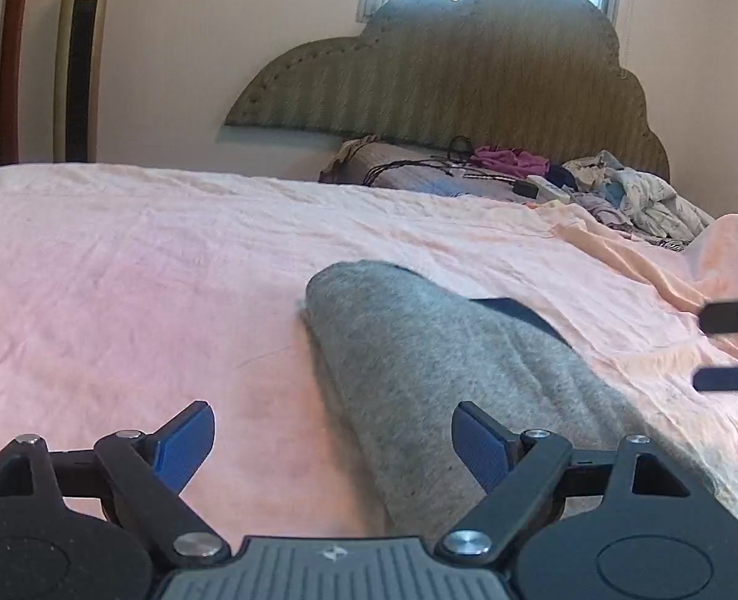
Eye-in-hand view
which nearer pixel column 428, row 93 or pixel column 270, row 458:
pixel column 270, row 458
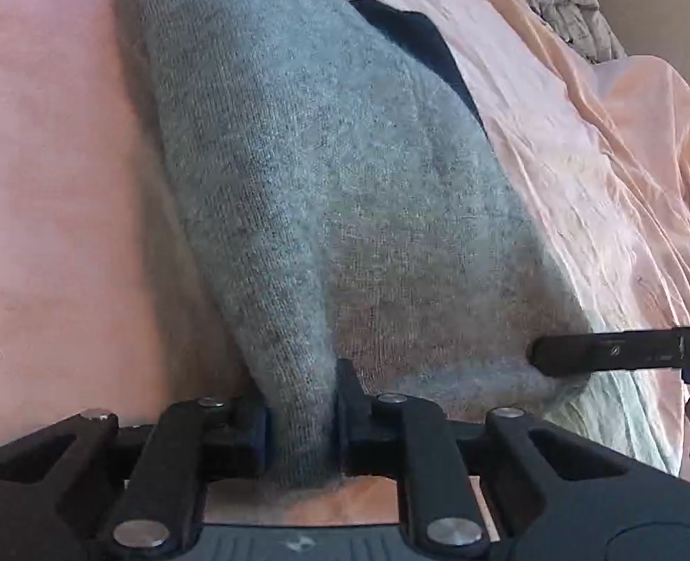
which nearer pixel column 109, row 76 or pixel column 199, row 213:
pixel column 199, row 213
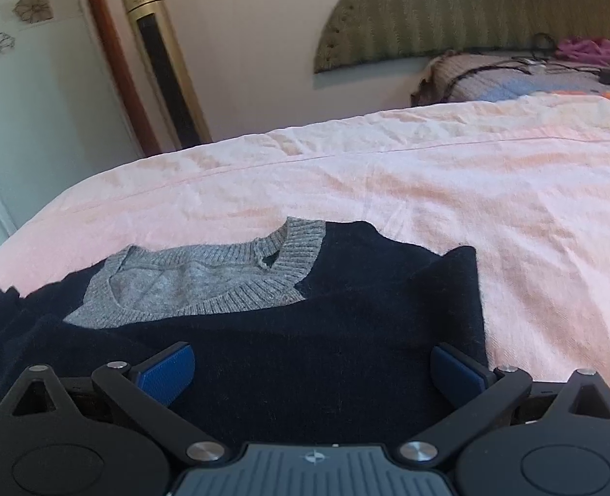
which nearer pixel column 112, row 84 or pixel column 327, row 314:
pixel column 327, row 314
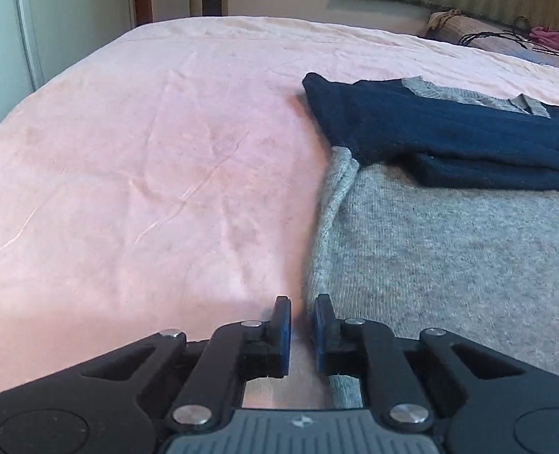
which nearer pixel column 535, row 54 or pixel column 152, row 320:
pixel column 152, row 320
